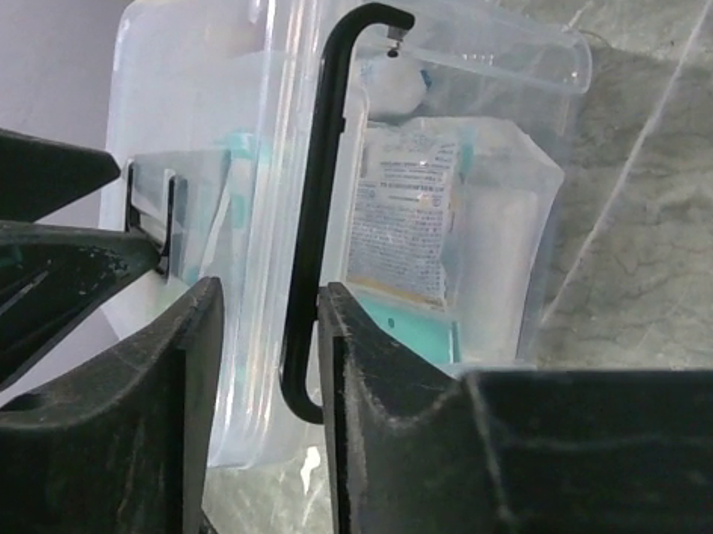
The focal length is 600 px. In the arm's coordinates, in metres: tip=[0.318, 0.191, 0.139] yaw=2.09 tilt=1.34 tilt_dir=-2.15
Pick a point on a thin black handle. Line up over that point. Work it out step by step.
Thin black handle: at (375, 14)
Where the gripper would land: (290, 284)
Gap right in the picture ≈ 0.023 m
Gap up in the picture ≈ 0.066 m
Picture right, in the arm's axes = (cos(yaw), sin(yaw)) = (cos(2.09), sin(2.09)) = (-0.496, 0.868)
Picture up, in the arm's axes = (-sin(yaw), cos(yaw)) = (-0.868, -0.496)
Move = gap right · picture right + gap up · picture up = 0.023 · (-0.496, 0.868) + 0.066 · (-0.868, -0.496) = (-0.069, -0.013) m
New position = tip + move = (0.318, 0.191) + (-0.069, -0.013) = (0.249, 0.178) m
Length of the move = √((-0.069)² + (-0.013)²) = 0.070 m
Lined up already (within 0.02 m)? 0.070 ≥ 0.02, so no
